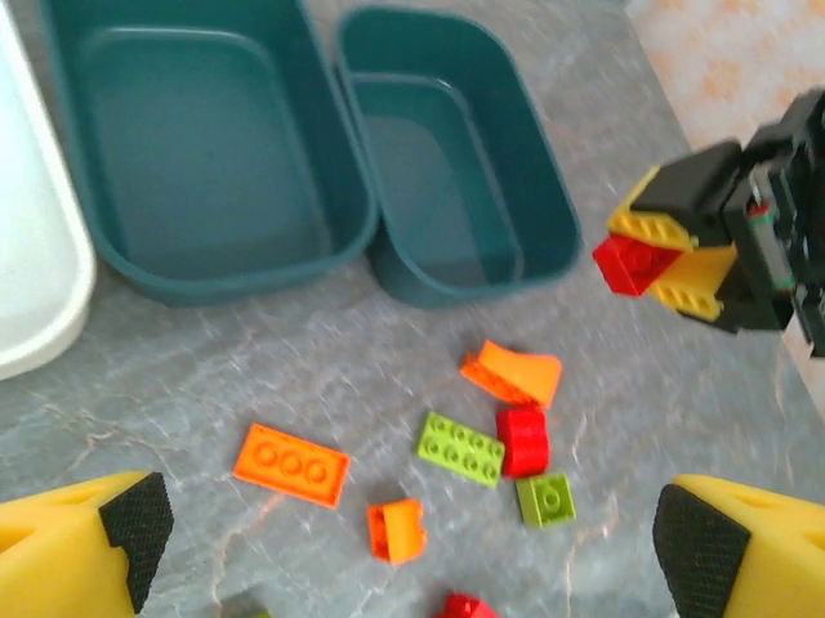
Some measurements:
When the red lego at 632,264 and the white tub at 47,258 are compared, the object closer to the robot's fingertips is the red lego.
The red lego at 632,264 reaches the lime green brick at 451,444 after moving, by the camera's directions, 0.093 metres to the left, 0.119 metres down and 0.074 metres forward.
